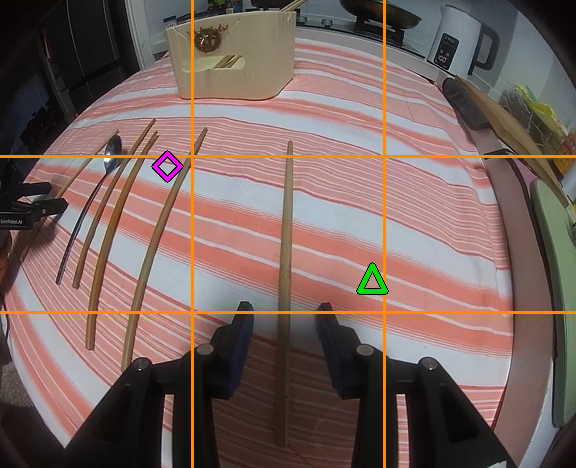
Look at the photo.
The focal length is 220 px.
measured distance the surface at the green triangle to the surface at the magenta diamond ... 20.4 centimeters
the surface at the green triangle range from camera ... 13.9 centimeters
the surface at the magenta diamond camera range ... 18.3 centimeters
